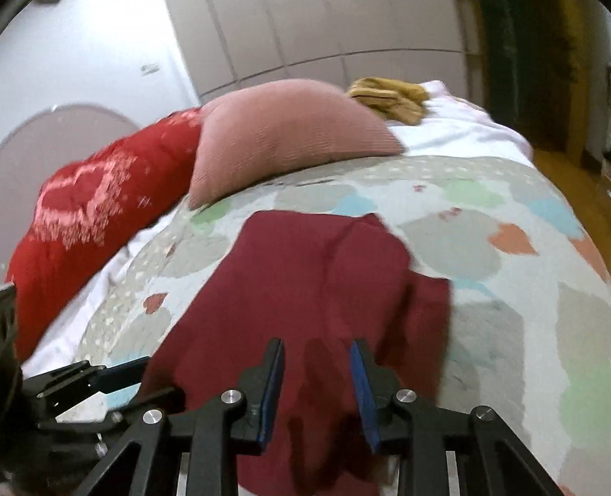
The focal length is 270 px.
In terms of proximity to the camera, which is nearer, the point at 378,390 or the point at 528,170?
the point at 378,390

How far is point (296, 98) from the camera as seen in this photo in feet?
1.492

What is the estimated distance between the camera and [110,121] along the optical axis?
1.197 metres

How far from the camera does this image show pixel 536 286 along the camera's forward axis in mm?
187

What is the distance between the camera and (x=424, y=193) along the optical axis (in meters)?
0.349

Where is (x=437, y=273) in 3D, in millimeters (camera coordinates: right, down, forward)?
(129, 22, 238)

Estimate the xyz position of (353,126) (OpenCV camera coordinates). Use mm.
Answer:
(85, -225, 446)

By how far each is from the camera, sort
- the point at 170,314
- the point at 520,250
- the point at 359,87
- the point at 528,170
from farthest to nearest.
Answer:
the point at 359,87
the point at 528,170
the point at 170,314
the point at 520,250

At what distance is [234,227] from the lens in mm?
412

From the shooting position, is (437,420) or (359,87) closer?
(437,420)

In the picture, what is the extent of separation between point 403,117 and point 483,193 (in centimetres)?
41.3

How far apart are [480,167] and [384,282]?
35.1 centimetres

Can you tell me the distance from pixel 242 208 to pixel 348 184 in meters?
0.177

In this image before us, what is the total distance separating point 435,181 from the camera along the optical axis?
0.371 m

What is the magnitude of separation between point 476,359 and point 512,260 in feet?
0.413

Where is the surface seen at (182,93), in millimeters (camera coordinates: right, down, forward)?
(-1028, -1337, 1795)

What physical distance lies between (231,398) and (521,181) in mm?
481

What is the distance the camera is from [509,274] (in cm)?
20.7

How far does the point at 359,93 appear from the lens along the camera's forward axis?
625 millimetres

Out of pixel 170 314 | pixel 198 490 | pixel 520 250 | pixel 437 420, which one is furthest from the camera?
pixel 170 314

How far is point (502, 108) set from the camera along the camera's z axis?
6.170 feet

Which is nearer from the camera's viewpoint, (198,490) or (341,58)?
(198,490)

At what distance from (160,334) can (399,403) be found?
303mm
